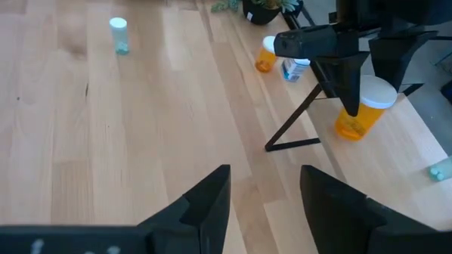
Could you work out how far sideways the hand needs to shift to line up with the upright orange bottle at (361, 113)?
Right 11.9 centimeters.
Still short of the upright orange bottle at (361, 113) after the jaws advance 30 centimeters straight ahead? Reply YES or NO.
NO.
